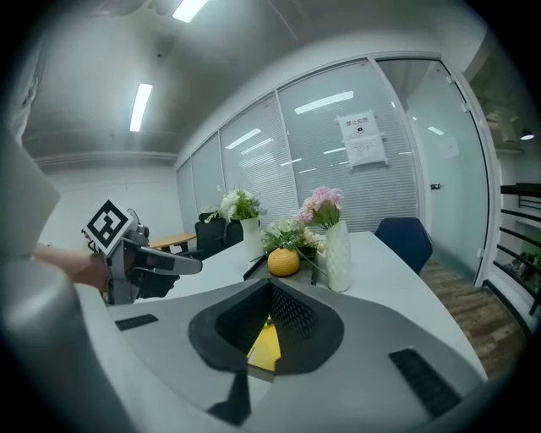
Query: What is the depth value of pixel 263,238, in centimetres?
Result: 50.2 cm
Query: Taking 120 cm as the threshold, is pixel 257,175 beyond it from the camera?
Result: yes
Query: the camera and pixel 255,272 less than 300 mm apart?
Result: no
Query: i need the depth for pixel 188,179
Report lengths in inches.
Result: 105.9 in
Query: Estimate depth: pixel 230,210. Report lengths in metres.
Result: 0.448 m
